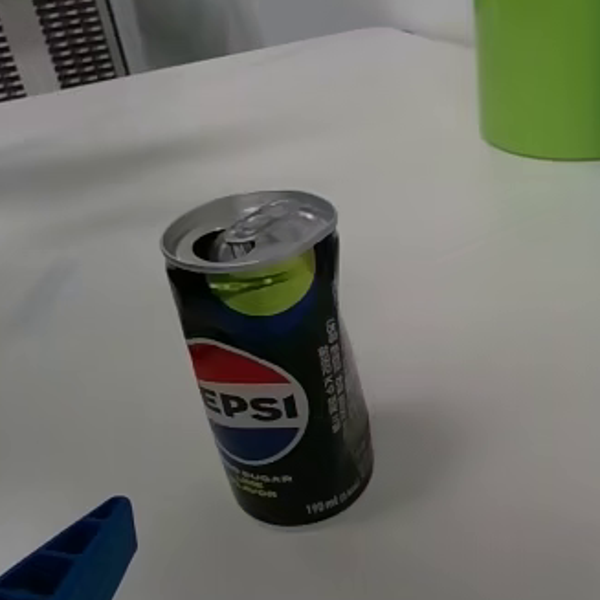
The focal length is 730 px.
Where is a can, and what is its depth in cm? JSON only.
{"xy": [272, 360], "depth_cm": 20.7}
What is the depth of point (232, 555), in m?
0.238
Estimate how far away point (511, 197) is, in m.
0.467
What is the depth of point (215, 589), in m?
0.227
